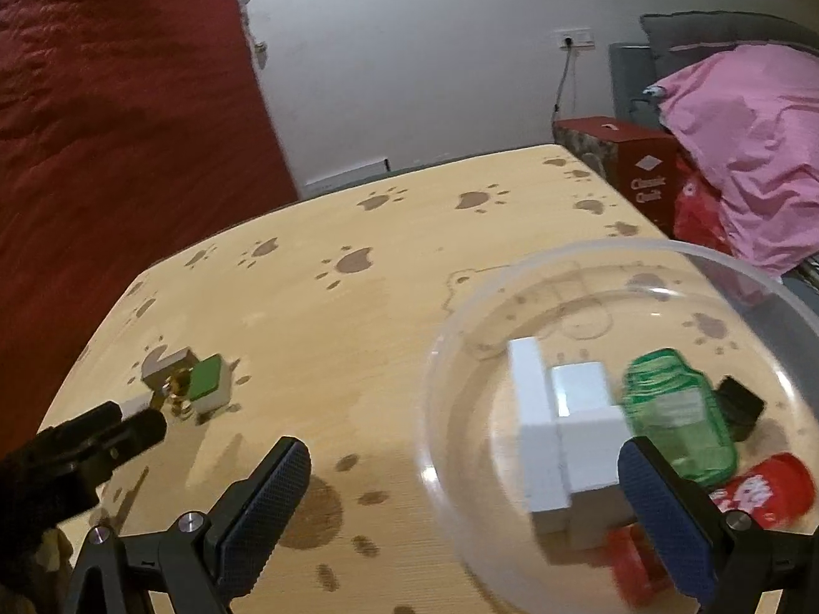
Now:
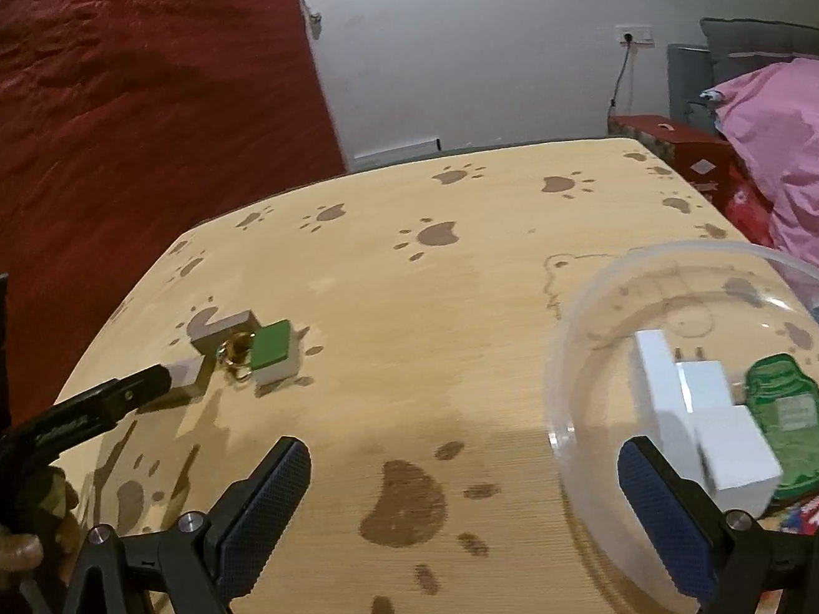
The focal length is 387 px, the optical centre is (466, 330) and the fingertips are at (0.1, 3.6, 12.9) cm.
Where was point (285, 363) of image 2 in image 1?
[216, 394]
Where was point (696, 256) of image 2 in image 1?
[599, 256]
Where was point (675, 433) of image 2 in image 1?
[538, 437]
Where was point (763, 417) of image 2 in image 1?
[640, 415]
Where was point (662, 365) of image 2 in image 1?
[532, 372]
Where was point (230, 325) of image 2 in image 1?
[172, 362]
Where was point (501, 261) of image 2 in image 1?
[408, 282]
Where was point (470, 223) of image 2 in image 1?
[386, 246]
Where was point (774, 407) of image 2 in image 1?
[653, 405]
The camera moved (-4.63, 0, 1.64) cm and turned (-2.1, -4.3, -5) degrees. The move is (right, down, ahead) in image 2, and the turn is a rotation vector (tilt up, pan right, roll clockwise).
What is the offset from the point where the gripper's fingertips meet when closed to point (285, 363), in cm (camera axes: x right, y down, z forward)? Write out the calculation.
Same point in image 1: (216, 394)
Lens distortion: too large to triangulate
Depth ≈ 22.8 cm
Right of the camera ≈ -11.6 cm
Down from the camera ≈ 2.1 cm
Offset = (right, down, depth) - fingertips = (-11.6, 2.1, 22.8) - (0.1, 3.6, 12.9) = (-11.7, -1.5, 9.9) cm
Between the fingers? no
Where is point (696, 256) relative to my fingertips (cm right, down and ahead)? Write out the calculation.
Same point in image 1: (599, 256)
Lens distortion: too large to triangulate
Depth ≈ 21.4 cm
Right of the camera ≈ 14.9 cm
Down from the camera ≈ -4.8 cm
Offset = (right, down, depth) - fingertips = (14.9, -4.8, 21.4) - (0.1, 3.6, 12.9) = (14.8, -8.4, 8.5) cm
Between the fingers? no
